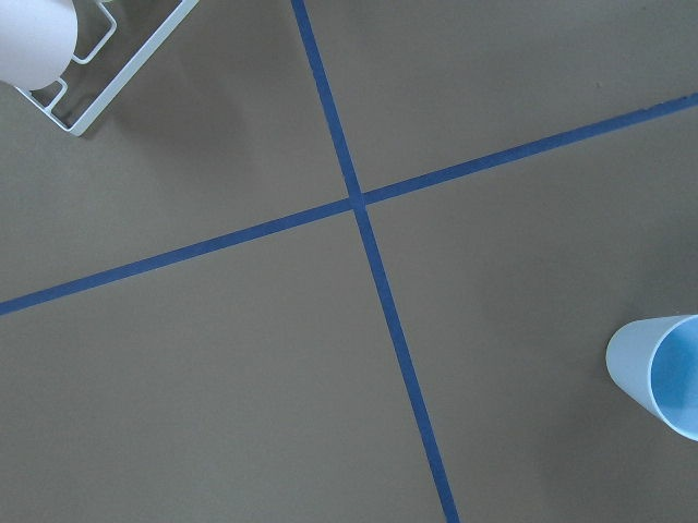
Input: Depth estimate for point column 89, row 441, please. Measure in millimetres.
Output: 397 mm
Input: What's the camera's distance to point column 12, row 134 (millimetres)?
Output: 408 mm
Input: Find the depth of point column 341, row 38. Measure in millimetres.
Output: 395 mm
